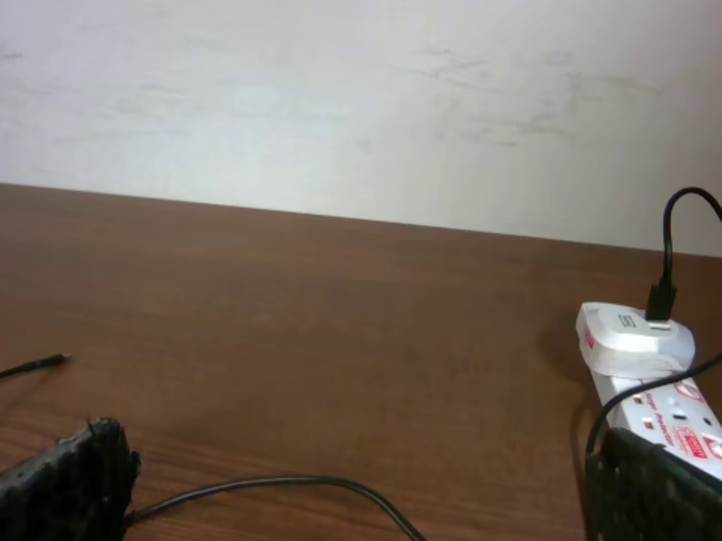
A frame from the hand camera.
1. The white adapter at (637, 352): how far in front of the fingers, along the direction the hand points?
Roughly 20.7 centimetres ahead of the tips.
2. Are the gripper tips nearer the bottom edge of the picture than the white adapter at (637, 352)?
Yes.
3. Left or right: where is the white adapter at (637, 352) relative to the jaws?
Looks like right.
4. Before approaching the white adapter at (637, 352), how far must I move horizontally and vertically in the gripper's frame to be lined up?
It's 18.3 centimetres to the right and 11.8 centimetres down in the gripper's frame.
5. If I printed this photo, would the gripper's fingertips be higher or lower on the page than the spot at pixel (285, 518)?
The gripper's fingertips are higher in the photo.
